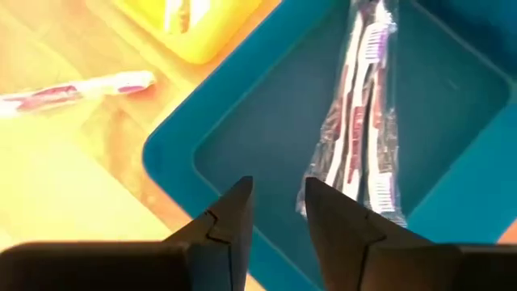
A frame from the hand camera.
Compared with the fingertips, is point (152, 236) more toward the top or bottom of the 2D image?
bottom
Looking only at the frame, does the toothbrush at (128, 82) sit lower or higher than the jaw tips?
higher
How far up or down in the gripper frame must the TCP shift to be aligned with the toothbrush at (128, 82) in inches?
up 1.1 inches
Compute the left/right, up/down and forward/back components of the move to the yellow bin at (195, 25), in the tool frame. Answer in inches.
left 2.3 inches, then up 2.8 inches, then forward 5.0 inches
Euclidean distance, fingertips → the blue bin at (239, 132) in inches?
4.7 inches
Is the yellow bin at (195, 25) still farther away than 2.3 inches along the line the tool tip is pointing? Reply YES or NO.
YES
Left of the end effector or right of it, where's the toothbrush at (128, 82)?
left
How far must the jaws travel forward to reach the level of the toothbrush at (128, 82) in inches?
5.0 inches
